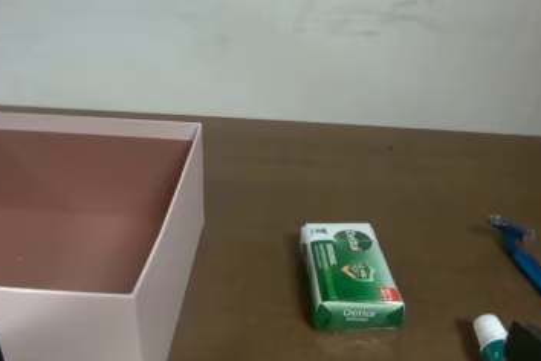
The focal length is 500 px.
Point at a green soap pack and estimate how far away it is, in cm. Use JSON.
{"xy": [356, 295], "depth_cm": 31.5}
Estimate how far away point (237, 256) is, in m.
0.39
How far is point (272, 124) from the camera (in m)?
0.62
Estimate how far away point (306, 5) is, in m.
0.56
